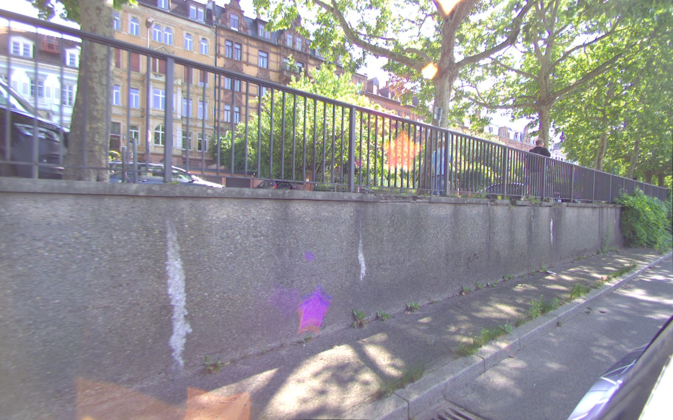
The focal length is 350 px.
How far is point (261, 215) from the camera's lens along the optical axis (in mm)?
3145

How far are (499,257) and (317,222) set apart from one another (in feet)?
13.4

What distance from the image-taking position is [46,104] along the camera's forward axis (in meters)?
2.27

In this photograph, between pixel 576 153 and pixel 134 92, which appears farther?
pixel 576 153

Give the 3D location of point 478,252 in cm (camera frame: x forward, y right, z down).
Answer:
(562, 236, 73)

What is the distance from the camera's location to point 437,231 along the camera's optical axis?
16.1 ft

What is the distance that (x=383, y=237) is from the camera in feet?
13.7

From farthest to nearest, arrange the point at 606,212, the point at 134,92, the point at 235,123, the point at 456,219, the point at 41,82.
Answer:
the point at 606,212 → the point at 456,219 → the point at 235,123 → the point at 134,92 → the point at 41,82

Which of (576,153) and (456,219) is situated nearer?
(456,219)

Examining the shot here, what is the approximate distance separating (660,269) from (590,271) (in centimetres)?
273

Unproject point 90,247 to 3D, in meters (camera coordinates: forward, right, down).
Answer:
(2.31, -1.61, 0.26)

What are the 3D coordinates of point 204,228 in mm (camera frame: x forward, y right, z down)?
(2815, -1029, 177)

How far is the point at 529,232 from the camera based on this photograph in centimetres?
688

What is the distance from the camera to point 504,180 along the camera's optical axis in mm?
6636

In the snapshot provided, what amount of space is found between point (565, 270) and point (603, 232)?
14.8 ft

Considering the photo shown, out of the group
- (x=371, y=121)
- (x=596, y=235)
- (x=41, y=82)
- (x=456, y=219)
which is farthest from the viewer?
(x=596, y=235)

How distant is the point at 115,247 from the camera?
7.91ft

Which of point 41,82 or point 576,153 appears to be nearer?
point 41,82

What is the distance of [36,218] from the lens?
7.04 feet

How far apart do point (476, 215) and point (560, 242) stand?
3946 mm

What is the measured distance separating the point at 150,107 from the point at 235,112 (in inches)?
27.2

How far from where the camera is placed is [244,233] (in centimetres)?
303

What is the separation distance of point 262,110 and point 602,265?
872 cm
